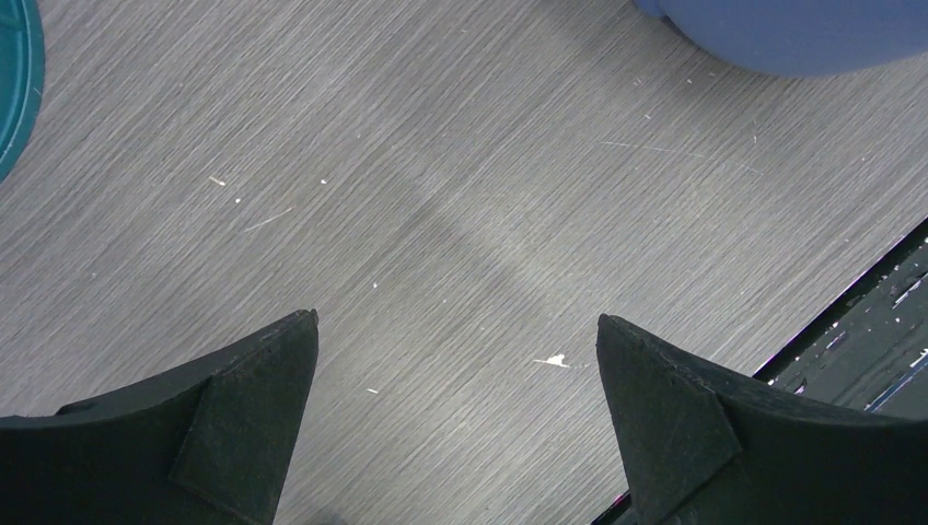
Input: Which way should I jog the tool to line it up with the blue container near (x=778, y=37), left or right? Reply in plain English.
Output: I'd say right.
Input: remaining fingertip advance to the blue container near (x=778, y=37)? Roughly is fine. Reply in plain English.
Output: Approximately 15 cm.
